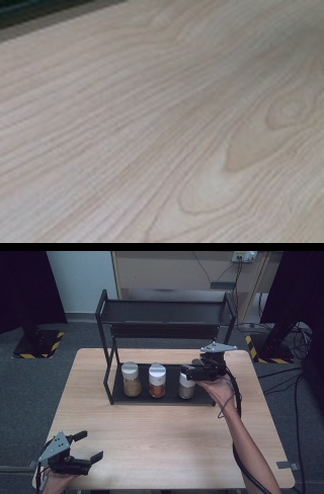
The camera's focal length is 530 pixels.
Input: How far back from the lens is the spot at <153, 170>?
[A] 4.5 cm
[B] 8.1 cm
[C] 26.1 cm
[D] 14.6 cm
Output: [C] 26.1 cm
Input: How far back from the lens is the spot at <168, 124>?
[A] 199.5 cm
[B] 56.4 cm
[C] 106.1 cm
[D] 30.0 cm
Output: [D] 30.0 cm
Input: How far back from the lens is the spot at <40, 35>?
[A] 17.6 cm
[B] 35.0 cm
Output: [B] 35.0 cm
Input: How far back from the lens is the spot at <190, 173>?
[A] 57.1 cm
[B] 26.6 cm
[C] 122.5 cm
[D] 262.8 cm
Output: [B] 26.6 cm
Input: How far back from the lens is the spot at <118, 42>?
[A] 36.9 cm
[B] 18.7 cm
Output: [A] 36.9 cm
